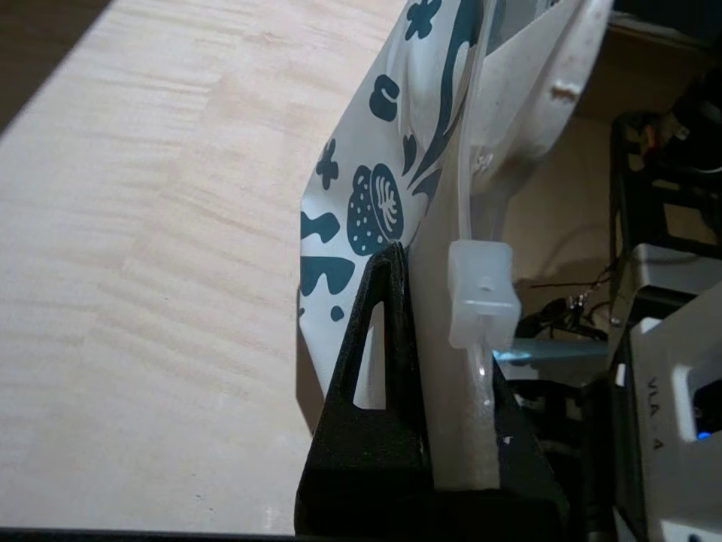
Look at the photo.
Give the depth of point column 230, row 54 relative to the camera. 0.287 meters
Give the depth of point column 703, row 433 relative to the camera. 0.421 meters
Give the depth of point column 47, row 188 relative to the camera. 0.221 meters
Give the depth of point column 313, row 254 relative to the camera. 0.176 meters
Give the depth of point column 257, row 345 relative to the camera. 0.197 meters
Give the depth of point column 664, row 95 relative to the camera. 1.334 meters
